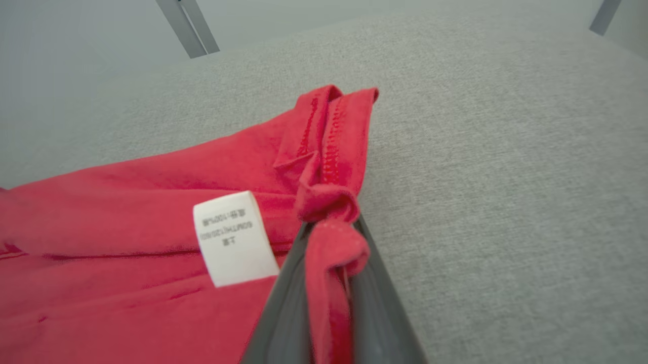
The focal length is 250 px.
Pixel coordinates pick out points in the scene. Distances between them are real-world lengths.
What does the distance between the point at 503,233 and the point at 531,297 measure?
1.05 inches

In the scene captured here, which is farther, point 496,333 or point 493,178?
point 493,178

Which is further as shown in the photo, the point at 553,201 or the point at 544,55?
the point at 544,55

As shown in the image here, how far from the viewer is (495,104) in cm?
15.8

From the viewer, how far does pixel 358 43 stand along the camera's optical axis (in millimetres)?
242

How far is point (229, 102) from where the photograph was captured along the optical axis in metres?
0.207

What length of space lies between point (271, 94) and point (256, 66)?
2.45 inches

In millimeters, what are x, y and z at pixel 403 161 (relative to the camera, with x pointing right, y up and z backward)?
(45, 11, -141)

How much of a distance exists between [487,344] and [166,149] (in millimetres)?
213

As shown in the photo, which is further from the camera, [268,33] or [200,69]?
[268,33]

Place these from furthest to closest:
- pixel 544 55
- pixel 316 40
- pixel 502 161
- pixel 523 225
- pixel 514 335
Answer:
1. pixel 316 40
2. pixel 544 55
3. pixel 502 161
4. pixel 523 225
5. pixel 514 335

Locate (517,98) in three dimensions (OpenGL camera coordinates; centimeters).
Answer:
(12.5, 5.3, -15.8)

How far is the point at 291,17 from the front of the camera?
544mm

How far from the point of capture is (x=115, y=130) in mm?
212

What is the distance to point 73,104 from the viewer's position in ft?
0.903

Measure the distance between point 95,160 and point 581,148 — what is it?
320 mm

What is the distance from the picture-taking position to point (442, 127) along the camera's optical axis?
0.152 m

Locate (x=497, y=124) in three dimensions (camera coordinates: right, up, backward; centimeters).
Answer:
(10.4, 3.4, -14.7)

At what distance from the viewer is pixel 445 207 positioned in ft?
0.396

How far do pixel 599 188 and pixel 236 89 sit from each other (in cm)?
24.9

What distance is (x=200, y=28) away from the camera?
54.6 centimetres

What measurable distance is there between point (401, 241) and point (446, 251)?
1.9 centimetres

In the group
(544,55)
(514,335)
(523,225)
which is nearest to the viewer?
(514,335)
